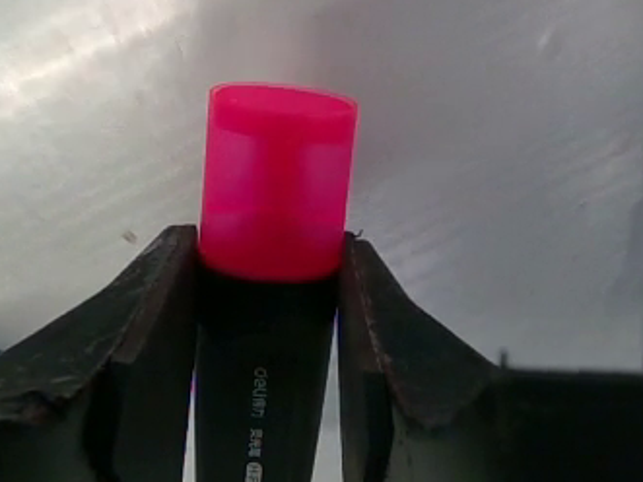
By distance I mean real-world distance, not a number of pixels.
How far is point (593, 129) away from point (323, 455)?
0.110 metres

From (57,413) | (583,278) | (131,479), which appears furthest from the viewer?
(583,278)

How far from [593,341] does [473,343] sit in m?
0.031

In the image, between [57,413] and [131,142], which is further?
[131,142]

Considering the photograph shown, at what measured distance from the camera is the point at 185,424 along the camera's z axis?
0.130 meters

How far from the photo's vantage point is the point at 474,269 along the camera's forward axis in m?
0.191

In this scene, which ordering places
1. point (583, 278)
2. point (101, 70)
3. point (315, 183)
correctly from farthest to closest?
1. point (583, 278)
2. point (101, 70)
3. point (315, 183)

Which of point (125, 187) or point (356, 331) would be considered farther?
point (125, 187)

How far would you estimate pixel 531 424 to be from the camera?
3.6 centimetres

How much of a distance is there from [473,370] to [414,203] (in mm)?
103

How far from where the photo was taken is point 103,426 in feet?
0.250

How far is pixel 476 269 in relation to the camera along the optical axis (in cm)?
19.1

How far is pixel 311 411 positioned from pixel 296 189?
4.6cm

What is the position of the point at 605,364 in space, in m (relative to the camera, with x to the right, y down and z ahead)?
(0.073, 0.032, 0.203)

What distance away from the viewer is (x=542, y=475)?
0.115 feet

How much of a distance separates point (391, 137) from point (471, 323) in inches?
2.11

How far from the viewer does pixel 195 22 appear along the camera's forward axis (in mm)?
166

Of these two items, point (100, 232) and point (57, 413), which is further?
point (100, 232)

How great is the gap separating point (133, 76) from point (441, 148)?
2.90 inches

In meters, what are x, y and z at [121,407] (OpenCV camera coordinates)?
(-0.021, 0.017, 0.082)

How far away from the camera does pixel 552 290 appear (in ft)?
0.638

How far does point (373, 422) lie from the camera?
75mm

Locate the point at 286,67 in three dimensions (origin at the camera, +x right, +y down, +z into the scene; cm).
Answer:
(-0.8, -4.0, 17.1)
